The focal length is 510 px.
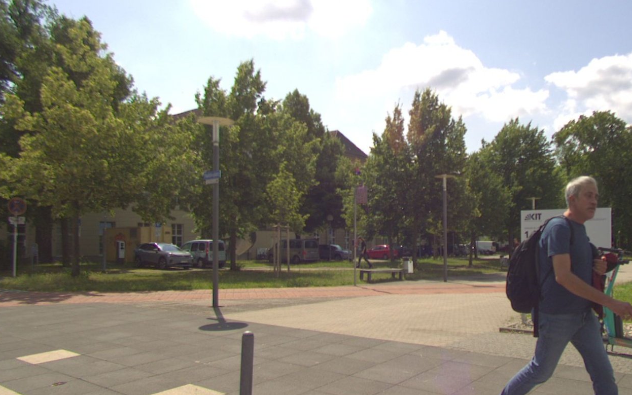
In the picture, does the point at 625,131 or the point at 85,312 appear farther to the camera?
the point at 625,131

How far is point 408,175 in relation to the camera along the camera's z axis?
76.6ft

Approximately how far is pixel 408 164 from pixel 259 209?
7067 millimetres

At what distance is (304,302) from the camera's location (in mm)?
11496

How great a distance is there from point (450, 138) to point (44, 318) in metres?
20.1

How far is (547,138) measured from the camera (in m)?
34.6

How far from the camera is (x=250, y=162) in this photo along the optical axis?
22247mm

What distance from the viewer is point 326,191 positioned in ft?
138

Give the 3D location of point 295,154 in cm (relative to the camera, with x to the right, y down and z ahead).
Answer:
(-88, -191, 2353)

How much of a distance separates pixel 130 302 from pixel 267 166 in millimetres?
11295

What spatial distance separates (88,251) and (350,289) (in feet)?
110

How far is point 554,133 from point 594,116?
5120 millimetres

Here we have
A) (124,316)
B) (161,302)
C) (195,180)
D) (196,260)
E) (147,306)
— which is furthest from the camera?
(196,260)

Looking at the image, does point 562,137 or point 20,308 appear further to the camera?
point 562,137

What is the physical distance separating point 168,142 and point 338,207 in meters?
23.6

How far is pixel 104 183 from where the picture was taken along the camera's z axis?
738 inches

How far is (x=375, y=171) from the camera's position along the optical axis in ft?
80.2

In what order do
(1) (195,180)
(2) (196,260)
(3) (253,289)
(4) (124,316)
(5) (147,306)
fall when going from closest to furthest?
(4) (124,316), (5) (147,306), (3) (253,289), (1) (195,180), (2) (196,260)

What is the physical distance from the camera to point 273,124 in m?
24.5

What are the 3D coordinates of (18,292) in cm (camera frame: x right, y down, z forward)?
(-829, 263, 1502)

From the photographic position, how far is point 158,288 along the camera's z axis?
15.6 m

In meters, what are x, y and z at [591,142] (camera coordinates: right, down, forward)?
(34.94, -6.86, 61.40)
